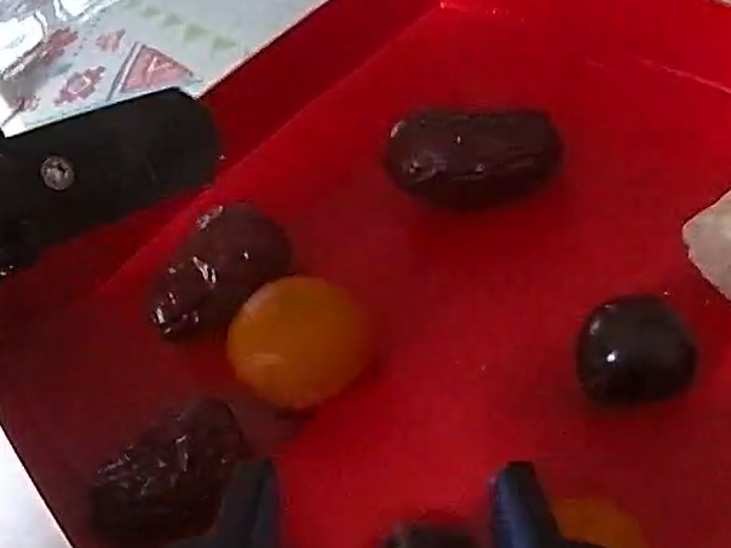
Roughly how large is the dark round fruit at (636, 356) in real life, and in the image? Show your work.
Actual span: about 2.4 cm
Opposite edges: (636, 295), (636, 402)
Span in pixels = 402 - 295 = 107 px
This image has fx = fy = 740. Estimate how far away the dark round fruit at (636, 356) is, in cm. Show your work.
Depth = focal length * actual span / span in pixels = 740 * 2.4 / 107 = 16.6 cm
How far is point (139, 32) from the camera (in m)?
0.39
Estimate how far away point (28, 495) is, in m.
0.20
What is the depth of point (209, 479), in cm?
16.8
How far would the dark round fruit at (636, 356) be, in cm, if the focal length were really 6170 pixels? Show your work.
Depth = focal length * actual span / span in pixels = 6170 * 2.4 / 107 = 138.4 cm
